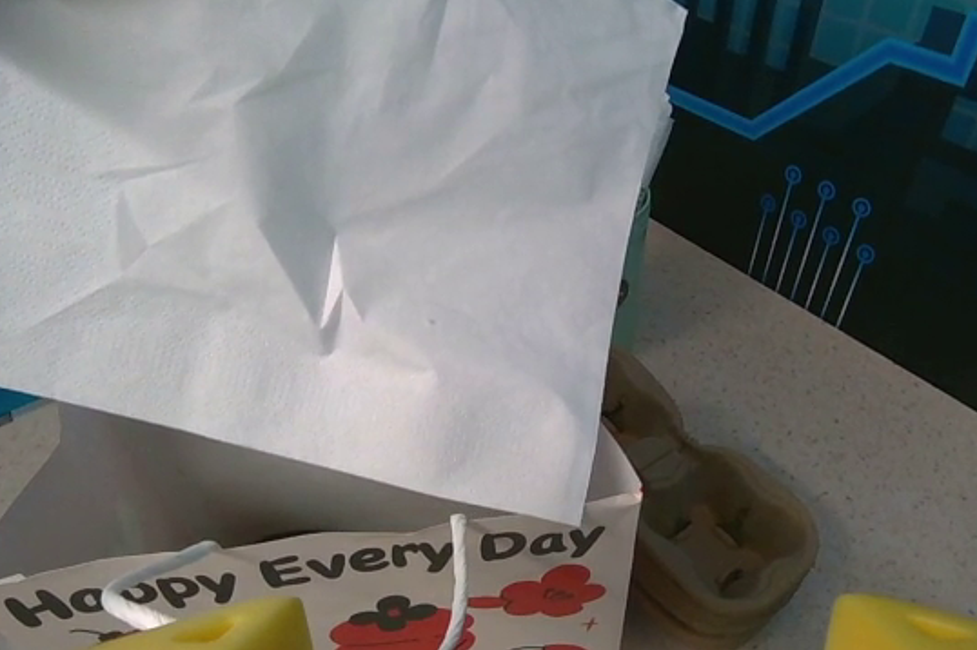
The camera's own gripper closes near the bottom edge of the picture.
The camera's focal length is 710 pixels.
> In the image from the wrist camera, what shift lines the gripper up on the white napkin at (305, 187)?
Options: right by 7.1 centimetres; up by 3.0 centimetres | left by 7.1 centimetres; up by 3.0 centimetres | right by 7.1 centimetres; down by 3.0 centimetres | left by 7.1 centimetres; down by 3.0 centimetres
left by 7.1 centimetres; up by 3.0 centimetres
> What is the distance between the camera and the white napkin at (305, 187)?
Options: 9.5 centimetres | 4.6 centimetres | 19.6 centimetres
19.6 centimetres
